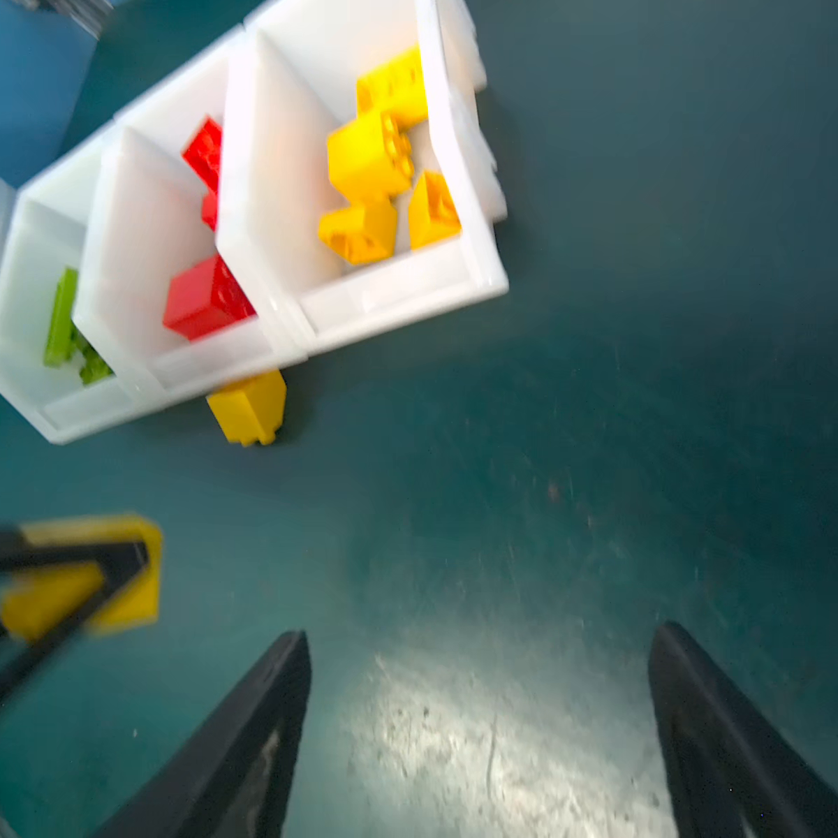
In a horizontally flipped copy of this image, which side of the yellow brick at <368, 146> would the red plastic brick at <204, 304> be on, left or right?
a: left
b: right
b
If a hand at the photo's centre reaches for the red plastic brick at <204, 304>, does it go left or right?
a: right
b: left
b
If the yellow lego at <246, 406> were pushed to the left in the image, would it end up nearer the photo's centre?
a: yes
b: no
b
